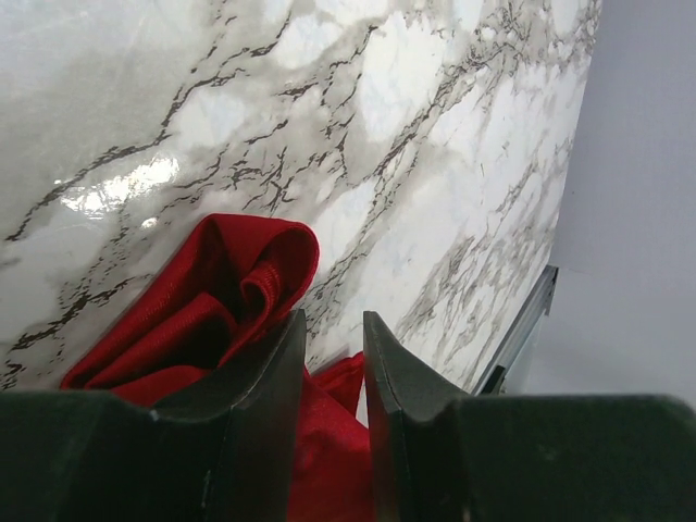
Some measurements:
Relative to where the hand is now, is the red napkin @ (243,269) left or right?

left

